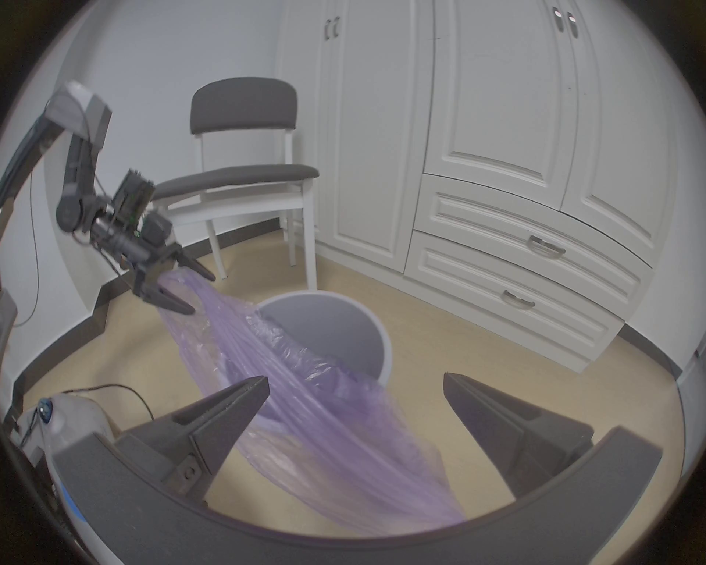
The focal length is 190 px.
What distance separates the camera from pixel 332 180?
0.725 meters

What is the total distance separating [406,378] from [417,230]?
45.3cm

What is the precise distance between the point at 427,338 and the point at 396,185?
499 mm

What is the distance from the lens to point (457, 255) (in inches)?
21.83

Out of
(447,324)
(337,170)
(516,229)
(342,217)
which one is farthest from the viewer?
(342,217)

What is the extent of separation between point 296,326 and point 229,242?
1.024 metres

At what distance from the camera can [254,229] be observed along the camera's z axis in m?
1.163

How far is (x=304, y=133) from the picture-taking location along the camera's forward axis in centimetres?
68.8

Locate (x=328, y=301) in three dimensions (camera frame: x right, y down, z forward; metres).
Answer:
(-0.041, 0.033, 0.331)

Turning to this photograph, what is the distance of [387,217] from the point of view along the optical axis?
65.3 centimetres

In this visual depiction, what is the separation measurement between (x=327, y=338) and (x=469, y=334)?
49.5 centimetres

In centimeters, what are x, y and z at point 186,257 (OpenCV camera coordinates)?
(-27.0, -4.2, 24.7)

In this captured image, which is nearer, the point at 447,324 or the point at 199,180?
the point at 199,180

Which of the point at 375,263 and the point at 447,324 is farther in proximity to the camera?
the point at 375,263

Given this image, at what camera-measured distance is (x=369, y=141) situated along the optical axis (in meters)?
0.557

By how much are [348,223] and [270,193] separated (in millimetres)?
424

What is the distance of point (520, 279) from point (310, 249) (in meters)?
0.609

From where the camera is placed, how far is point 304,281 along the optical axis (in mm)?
791

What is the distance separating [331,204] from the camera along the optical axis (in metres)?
0.783

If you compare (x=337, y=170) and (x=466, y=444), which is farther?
(x=337, y=170)

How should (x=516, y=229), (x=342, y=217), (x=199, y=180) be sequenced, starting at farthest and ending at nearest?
(x=342, y=217)
(x=516, y=229)
(x=199, y=180)

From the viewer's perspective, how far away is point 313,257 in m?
0.502

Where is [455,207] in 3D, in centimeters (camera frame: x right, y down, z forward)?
(30.0, -22.1, 49.4)
